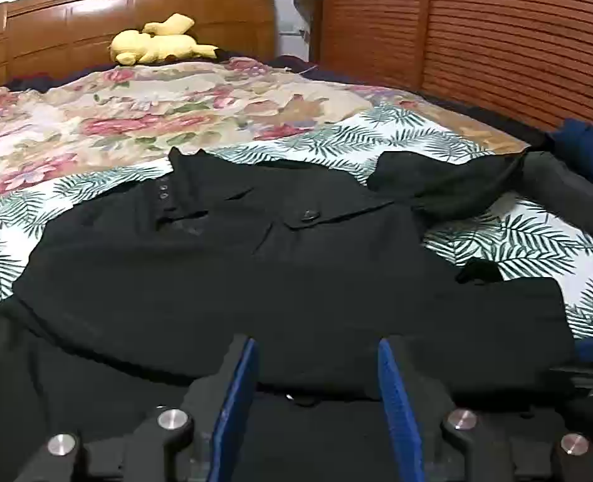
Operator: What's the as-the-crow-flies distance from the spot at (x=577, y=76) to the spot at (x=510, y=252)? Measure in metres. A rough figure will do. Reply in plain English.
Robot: The distance of the spot at (x=577, y=76) from the spot at (x=510, y=252) is about 0.61 metres.
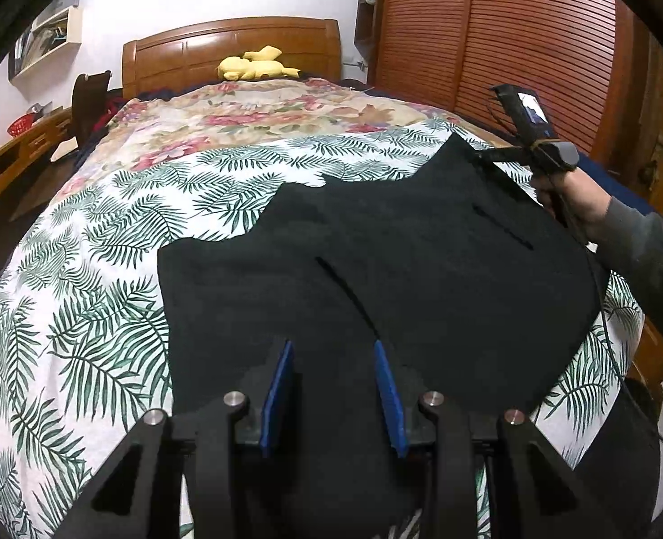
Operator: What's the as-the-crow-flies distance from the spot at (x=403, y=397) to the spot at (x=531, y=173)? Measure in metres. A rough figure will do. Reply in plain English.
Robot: The distance of the spot at (x=403, y=397) from the spot at (x=531, y=173) is about 0.69 metres.
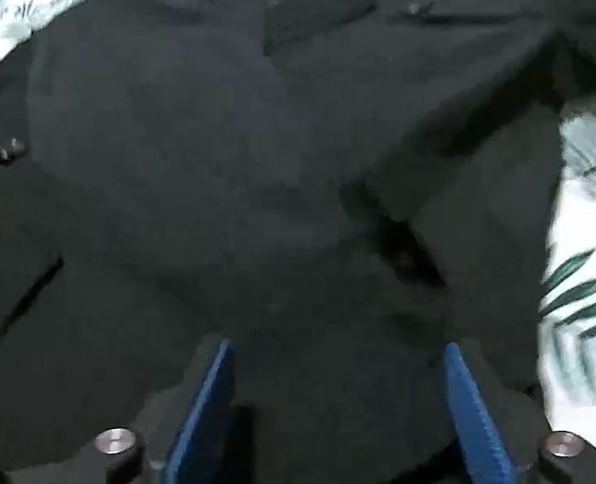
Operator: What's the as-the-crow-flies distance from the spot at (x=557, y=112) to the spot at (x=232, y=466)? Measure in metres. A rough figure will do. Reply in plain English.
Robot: The distance of the spot at (x=557, y=112) from the spot at (x=232, y=466) is about 0.24 metres.
